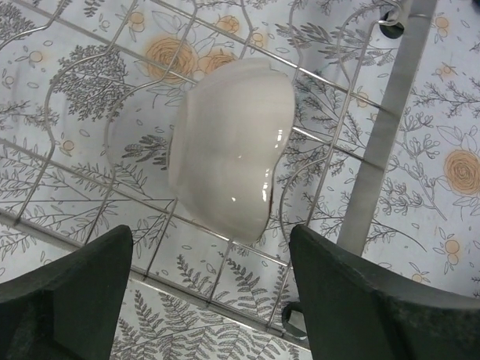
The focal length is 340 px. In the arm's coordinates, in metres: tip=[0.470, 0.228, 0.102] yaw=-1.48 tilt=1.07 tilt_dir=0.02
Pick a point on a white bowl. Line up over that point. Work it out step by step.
White bowl: pixel (235, 115)
Going straight down, the gripper lands at: (194, 242)
Error right in the picture ≈ 0.008 m
Error up in the picture ≈ 0.047 m
Picture right, in the arm's axes = (cos(yaw), sin(yaw)) = (cos(-1.48), sin(-1.48)) = (0.091, -0.996)
Picture up, in the arm's axes = (-sin(yaw), cos(yaw)) = (0.996, 0.091)
Move = error right × picture right + error up × picture up = 0.008 × (0.091, -0.996) + 0.047 × (0.996, 0.091) = (0.048, -0.004) m
Goal = tip + move = (0.470, 0.228) + (0.048, -0.004) = (0.518, 0.224) m
Distance to move = √(0.048² + (-0.004)²) = 0.048 m
Lined up before the move (within 0.02 m)? 0.048 ≥ 0.02, so no
